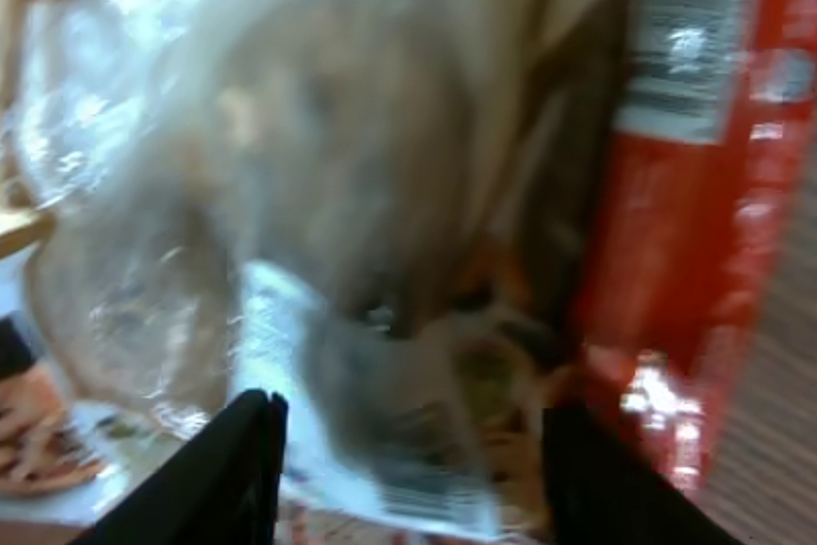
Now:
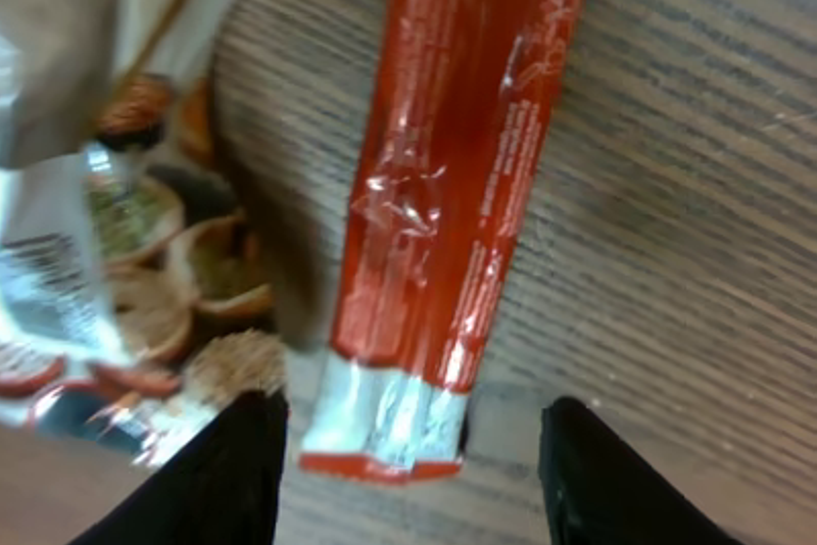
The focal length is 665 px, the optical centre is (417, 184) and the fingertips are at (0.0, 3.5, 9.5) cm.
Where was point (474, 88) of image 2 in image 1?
[678, 309]
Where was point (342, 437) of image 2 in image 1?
out of view
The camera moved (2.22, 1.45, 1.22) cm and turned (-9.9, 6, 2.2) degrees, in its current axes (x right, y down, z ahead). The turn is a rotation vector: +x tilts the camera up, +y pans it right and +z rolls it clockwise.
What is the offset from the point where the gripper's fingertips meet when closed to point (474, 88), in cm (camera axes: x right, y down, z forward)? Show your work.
Same point in image 1: (678, 309)
Lens distortion: small
Corrected for the turn = (678, 309) rotated by (9.9, -6, -2.2) degrees = (599, 182)
Parallax in x = 599 - 474 = 125 px
Pixels from centre = 599 - 417 = 182 px
Depth = (focal length * move right - pixels from centre * move ahead) / parallax = (665 * 2.22 - 182 * 1.22) / 125 = (1476.3 - 222.04) / 125 = 1254.26 / 125 = 10.0 cm
Right of the camera = (x - centre x) * depth / focal length = (474 - 417) * 10.0 / 665 = 0.9 cm
Down from the camera = (y - centre y) * depth / focal length = (88 - 184) * 10.0 / 665 = -1.4 cm
Offset = (right, down, depth) - fingertips = (0.9, -1.4, 10.0) - (0.0, 3.5, 9.5) = (0.9, -4.9, 0.5) cm
Would the fingertips close on that exact spot? no
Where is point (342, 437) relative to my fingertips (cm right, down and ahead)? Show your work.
Same point in image 1: out of view, so can't triangulate
Depth: about 12.8 cm
Right of the camera = (x - centre x) * depth / focal length = (342 - 417) * 12.8 / 665 = -1.4 cm
Down from the camera = (y - centre y) * depth / focal length = (437 - 184) * 12.8 / 665 = 4.9 cm
Offset = (right, down, depth) - fingertips = (-1.4, 4.9, 12.8) - (0.0, 3.5, 9.5) = (-1.4, 1.4, 3.3) cm
Would the fingertips close on that exact spot? no
